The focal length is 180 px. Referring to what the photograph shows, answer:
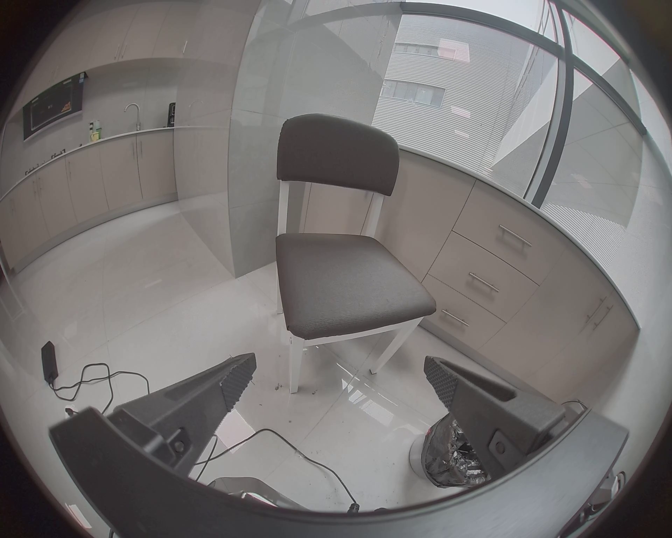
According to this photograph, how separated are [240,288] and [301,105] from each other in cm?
95.4

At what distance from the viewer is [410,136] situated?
1.014 meters

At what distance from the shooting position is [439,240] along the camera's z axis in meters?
0.696

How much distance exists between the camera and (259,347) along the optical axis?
667mm

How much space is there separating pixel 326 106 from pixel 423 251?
0.894m

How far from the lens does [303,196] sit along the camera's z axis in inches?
40.15

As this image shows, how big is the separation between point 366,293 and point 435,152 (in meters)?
1.145

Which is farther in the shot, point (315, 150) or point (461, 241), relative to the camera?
point (461, 241)

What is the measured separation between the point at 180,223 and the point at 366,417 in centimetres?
181.4

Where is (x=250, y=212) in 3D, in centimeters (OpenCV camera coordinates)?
(-41.2, -27.0, 79.3)

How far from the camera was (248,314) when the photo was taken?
0.776 metres

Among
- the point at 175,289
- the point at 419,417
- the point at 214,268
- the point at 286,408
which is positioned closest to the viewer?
the point at 286,408

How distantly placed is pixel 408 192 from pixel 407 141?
0.672 meters

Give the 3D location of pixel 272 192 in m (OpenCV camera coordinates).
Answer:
(-0.318, -0.381, 0.837)

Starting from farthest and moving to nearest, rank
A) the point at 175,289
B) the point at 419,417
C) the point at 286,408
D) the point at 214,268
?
the point at 214,268 > the point at 175,289 > the point at 419,417 > the point at 286,408

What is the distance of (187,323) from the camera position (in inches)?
25.07

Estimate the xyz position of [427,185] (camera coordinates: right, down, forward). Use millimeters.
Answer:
(364, -333, 641)

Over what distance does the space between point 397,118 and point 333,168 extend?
101.3cm

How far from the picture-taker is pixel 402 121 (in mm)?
994

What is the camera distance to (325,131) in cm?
41.9

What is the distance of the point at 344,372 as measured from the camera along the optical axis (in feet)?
2.200

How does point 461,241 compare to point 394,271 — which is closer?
point 394,271

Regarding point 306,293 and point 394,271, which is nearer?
point 306,293
